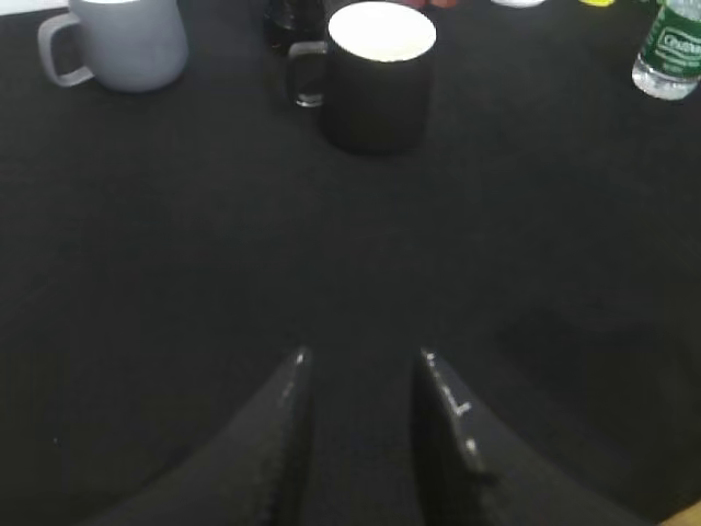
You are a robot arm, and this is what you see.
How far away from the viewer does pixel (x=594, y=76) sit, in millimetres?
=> 519
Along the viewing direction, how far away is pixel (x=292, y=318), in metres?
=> 0.322
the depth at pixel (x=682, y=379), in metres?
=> 0.312
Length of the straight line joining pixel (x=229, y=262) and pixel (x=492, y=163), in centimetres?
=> 21.8
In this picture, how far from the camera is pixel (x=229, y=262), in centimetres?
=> 34.6
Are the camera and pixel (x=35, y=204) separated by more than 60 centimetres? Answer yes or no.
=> No
